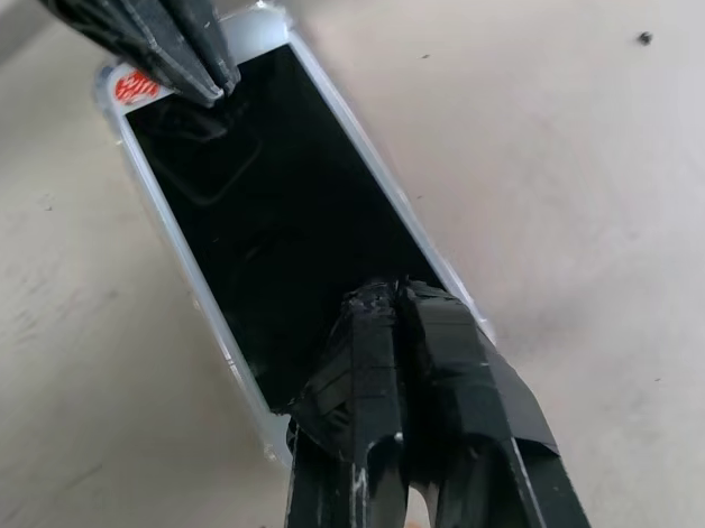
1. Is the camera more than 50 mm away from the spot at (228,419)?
yes
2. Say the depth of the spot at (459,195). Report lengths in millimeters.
117
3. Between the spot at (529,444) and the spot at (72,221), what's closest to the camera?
spot at (529,444)
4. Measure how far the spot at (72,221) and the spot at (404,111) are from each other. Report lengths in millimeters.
94
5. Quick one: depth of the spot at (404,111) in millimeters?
123
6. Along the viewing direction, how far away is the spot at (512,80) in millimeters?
125
